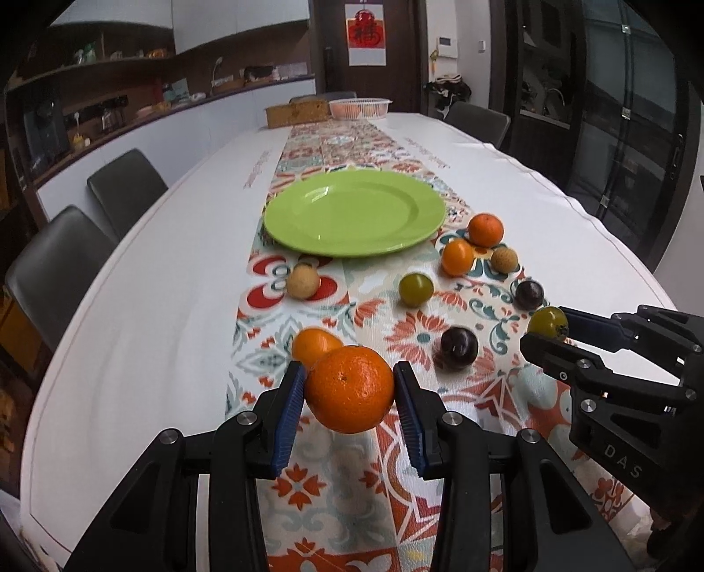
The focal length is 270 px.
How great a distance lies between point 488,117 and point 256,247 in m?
0.833

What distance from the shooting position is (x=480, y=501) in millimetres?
43

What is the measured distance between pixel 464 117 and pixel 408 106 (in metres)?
1.733

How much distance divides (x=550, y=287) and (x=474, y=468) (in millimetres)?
253

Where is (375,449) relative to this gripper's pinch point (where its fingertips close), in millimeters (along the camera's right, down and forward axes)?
(16, 55, 13)

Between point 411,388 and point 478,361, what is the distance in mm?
109

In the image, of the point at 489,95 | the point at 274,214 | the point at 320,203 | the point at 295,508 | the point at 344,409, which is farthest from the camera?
the point at 489,95

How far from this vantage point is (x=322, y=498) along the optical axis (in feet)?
0.404

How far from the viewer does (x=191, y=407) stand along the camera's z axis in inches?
6.45

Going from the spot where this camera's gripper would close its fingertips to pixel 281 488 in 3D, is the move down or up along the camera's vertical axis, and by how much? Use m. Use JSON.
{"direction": "down", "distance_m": 0.076}

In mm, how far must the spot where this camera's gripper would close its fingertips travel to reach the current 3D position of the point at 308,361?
44

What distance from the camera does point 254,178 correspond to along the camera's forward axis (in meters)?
0.475

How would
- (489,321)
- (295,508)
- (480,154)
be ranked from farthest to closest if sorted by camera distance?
(480,154) → (489,321) → (295,508)

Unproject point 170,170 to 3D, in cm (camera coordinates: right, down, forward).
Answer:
(-100.8, -72.4, 115.3)

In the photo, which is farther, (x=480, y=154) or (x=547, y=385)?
(x=480, y=154)

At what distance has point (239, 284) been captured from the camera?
0.253 m

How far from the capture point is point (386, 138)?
2.115 feet

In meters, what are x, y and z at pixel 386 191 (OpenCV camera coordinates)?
(0.053, -0.152, 0.359)

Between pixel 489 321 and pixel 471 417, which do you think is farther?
pixel 489 321

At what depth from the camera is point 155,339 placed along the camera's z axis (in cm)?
20.9

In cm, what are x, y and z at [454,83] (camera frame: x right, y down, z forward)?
(85.4, -174.1, 154.3)

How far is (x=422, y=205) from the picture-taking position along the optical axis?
312mm

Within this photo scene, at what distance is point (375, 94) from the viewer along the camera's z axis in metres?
1.936

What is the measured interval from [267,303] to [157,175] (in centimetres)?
117.0

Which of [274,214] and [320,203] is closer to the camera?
[274,214]

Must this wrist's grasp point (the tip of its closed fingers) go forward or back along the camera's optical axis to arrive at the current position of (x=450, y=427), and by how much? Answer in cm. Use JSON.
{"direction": "back", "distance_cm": 5.9}

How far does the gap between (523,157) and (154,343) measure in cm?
250.5
